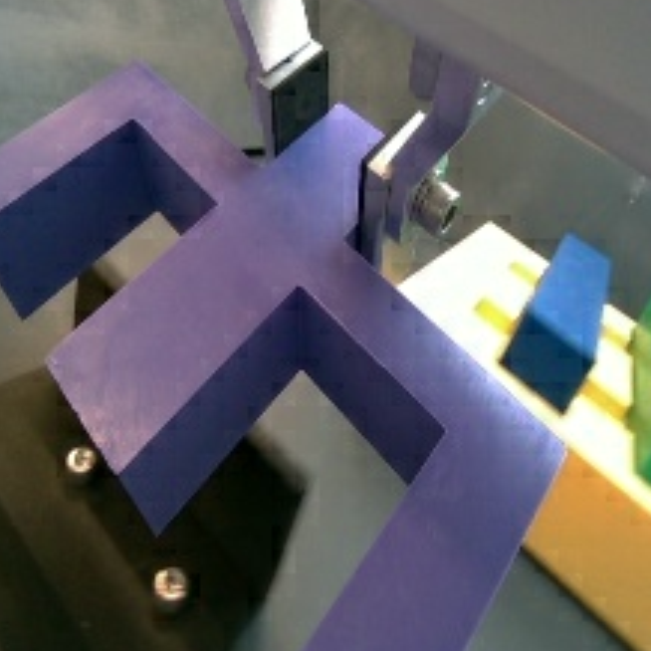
Question: Give me the depth of pixel (x=204, y=67). [mm]
Answer: 446 mm

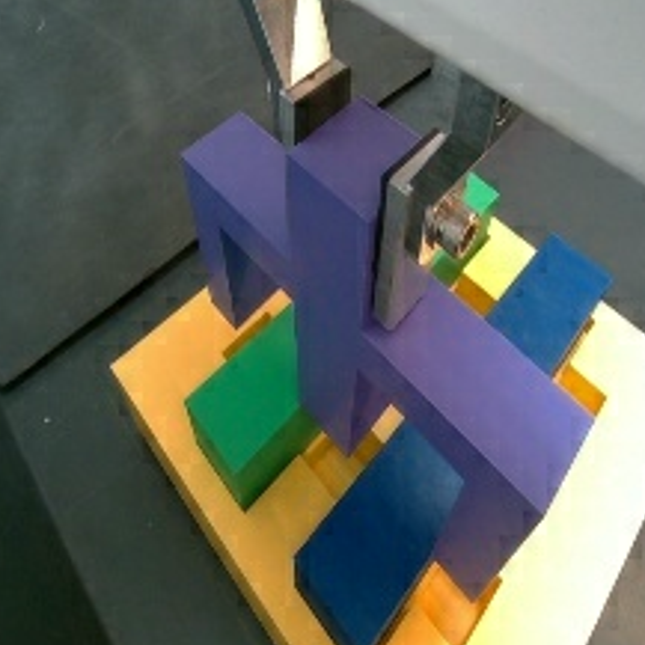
Question: Give me the depth of pixel (x=60, y=364). [mm]
Answer: 313 mm

